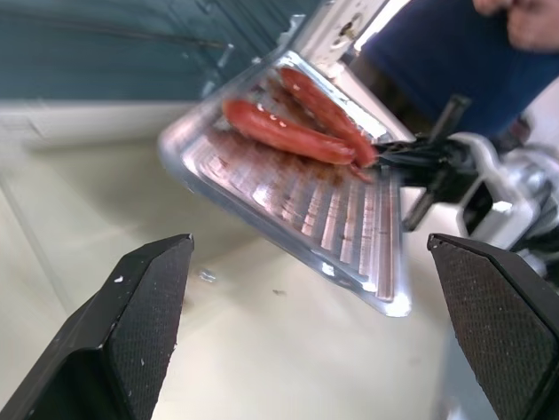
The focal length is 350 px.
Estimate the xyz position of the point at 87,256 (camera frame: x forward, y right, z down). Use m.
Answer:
(0.206, -0.114, 0.027)

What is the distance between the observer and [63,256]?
0.199 metres

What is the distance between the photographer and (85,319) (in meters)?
0.061

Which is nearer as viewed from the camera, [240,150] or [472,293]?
[472,293]

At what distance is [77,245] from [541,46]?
0.758m

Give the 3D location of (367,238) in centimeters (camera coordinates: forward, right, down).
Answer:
(20.9, 5.3, 1.7)

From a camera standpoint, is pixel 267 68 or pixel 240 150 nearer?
pixel 240 150

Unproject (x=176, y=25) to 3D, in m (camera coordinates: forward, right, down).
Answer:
(0.346, -0.102, -0.183)

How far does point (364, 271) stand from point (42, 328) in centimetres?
16.7

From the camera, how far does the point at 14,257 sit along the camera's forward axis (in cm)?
18.4

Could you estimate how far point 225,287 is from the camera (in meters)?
0.247

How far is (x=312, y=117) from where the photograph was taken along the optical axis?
0.267 m

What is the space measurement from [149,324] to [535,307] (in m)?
0.075

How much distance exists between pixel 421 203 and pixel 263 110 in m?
0.178

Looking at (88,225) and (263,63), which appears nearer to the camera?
(88,225)

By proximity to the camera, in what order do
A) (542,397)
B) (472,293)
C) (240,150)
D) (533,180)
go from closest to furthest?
1. (542,397)
2. (472,293)
3. (240,150)
4. (533,180)

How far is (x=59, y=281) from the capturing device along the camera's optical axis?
0.190m

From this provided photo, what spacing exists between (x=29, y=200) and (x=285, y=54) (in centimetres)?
23.8

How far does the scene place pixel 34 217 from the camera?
0.660ft

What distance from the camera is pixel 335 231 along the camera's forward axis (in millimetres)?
200

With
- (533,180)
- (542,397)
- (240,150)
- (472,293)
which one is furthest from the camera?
(533,180)

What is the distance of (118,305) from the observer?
6.4 centimetres

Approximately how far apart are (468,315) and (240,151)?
144 mm
